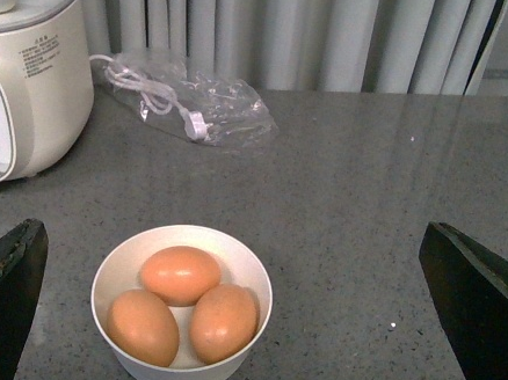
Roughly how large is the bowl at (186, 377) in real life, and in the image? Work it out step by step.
Physical span ≈ 11.5 cm
Edges: (120, 364), (241, 243)
Span in the image = sqrt((241 - 120)^2 + (364 - 243)^2) = 171 px
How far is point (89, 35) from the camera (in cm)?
64.4
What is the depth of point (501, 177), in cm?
49.1
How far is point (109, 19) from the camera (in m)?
0.658
